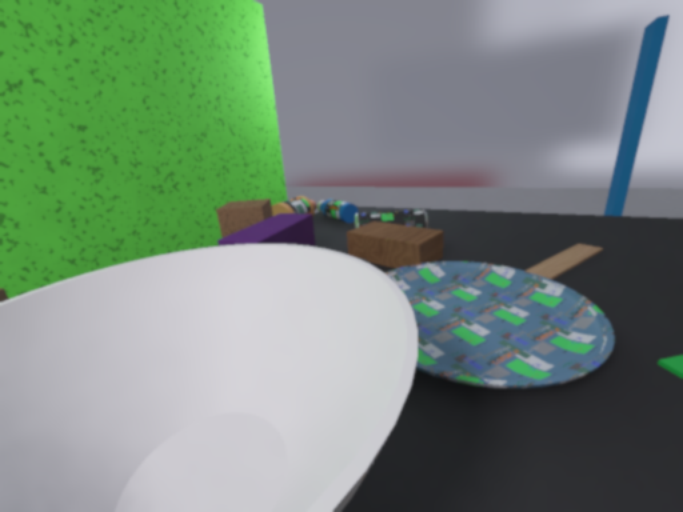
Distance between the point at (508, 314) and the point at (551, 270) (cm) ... 14.9cm
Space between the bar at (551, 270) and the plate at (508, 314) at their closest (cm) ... 3.6cm
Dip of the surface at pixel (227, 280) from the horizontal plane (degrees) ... 62°
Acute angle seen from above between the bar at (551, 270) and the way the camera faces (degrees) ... 58°
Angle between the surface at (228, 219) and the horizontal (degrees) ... 90°
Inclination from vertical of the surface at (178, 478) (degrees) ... 90°
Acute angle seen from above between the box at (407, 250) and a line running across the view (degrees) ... 42°
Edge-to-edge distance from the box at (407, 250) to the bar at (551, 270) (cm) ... 11.6cm
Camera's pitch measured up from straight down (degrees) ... 70°
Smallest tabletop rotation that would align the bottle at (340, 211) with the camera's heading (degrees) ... 32°
